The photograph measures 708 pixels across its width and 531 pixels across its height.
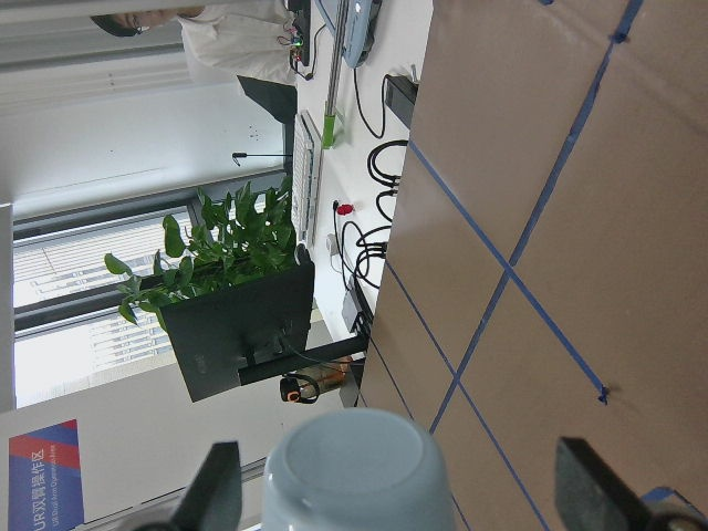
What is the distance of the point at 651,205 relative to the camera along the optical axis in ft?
1.22

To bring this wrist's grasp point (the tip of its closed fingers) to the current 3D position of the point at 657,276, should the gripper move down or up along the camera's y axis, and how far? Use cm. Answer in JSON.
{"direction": "up", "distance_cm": 5.0}

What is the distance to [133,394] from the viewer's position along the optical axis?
8.431 ft

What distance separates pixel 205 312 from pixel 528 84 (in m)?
0.77

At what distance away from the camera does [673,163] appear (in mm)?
347

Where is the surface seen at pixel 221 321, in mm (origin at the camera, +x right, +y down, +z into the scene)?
(-280, 116, 1071)

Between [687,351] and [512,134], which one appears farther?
[512,134]

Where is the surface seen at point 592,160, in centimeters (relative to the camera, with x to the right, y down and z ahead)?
(18.8, -8.4, 41.1)

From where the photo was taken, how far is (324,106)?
113.7cm

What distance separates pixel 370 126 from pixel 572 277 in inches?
23.38

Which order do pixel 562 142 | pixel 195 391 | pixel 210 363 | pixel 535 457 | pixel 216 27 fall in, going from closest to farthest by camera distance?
pixel 562 142 < pixel 535 457 < pixel 210 363 < pixel 195 391 < pixel 216 27

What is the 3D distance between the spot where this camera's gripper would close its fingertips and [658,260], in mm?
307

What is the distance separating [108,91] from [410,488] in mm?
3712

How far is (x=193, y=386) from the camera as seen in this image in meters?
1.25

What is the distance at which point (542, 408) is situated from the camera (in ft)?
1.83

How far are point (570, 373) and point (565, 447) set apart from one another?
0.40m

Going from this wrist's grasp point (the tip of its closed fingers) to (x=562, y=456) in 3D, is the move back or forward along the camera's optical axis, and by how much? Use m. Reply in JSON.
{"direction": "back", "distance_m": 0.021}

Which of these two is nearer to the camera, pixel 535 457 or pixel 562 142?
pixel 562 142

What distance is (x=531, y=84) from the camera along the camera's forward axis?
1.478 ft

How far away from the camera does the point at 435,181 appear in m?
0.65

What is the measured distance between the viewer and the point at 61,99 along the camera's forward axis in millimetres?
3204

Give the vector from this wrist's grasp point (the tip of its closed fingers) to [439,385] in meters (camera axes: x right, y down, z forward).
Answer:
(0.116, 0.127, 0.630)

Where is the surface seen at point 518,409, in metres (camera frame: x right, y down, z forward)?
(0.190, 0.170, 0.604)

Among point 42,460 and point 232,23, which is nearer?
point 232,23

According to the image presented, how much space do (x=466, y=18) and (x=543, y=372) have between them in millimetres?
369

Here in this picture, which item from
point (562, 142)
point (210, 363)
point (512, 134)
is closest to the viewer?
point (562, 142)

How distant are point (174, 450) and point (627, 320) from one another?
2393 millimetres
